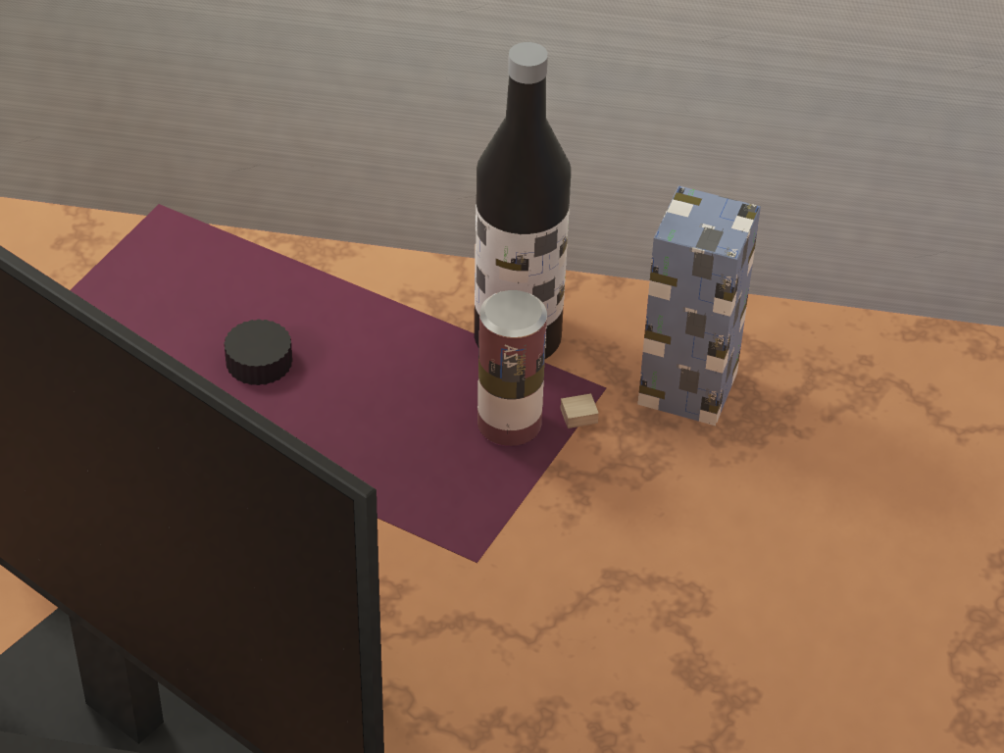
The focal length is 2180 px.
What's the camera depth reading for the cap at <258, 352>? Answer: 1.83 m
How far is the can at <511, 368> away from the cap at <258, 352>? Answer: 0.24 m
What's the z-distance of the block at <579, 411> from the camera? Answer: 1.80 m
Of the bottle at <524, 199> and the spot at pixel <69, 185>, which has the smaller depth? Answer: the bottle at <524, 199>
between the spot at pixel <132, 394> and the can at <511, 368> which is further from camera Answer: the can at <511, 368>
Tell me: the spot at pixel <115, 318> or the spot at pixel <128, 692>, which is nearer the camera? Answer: the spot at pixel <128, 692>
